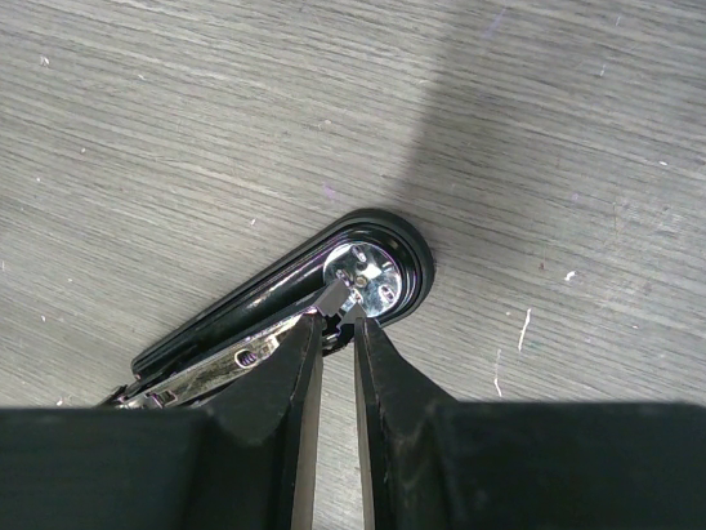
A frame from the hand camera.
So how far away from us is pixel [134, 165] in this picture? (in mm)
Around 200mm.
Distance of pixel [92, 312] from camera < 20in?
Yep.
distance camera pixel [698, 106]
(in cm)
Around 13.3cm.
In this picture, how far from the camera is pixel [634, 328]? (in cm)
Around 16.2cm.
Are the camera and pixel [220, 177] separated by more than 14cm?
Yep.
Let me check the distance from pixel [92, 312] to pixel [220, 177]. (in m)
Around 0.110m.
